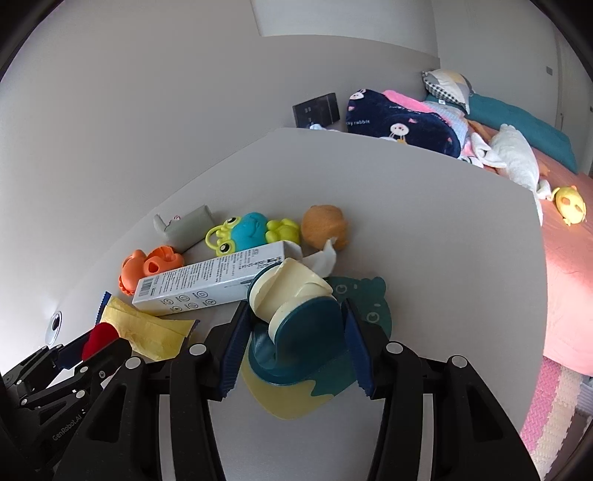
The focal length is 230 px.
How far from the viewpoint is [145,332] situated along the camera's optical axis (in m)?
0.137

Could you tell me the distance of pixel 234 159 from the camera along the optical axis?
0.368m

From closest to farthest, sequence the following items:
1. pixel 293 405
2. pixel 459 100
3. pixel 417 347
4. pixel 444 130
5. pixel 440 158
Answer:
1. pixel 293 405
2. pixel 417 347
3. pixel 440 158
4. pixel 444 130
5. pixel 459 100

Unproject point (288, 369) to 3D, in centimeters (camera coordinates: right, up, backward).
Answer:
(-0.4, -6.2, -10.4)

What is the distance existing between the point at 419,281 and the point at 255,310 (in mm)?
121

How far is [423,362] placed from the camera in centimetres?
7.0

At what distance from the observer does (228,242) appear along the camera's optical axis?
0.585ft

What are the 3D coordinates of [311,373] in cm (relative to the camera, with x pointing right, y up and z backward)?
(0.8, -6.6, -10.7)

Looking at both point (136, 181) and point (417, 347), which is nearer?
point (417, 347)

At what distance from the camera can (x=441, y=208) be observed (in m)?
0.196

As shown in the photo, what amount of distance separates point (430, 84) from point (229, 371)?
5.954 feet

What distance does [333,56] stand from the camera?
448 millimetres

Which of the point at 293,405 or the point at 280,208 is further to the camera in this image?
the point at 280,208

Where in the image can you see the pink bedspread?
(566,282)

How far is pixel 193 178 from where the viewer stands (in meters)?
0.348

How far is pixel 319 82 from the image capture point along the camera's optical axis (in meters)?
0.460

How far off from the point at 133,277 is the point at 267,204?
16.2cm

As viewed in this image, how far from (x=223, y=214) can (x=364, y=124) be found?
432 mm
